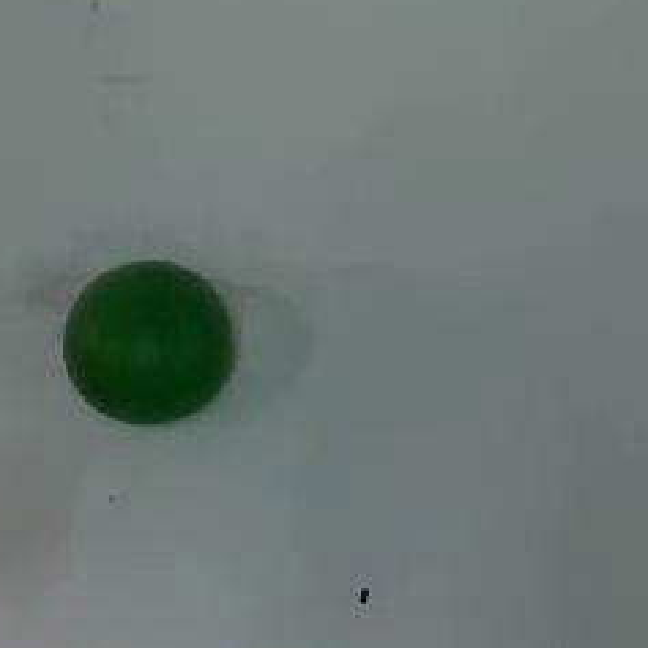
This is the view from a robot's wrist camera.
Which side should I shove the green ball from, right or left, so it slides out of the frame across the more distant side edge?
A) right
B) left
-> B
Mirror this picture across its horizontal midline: is the green ball now right or left of centre?
A) left
B) right
-> A
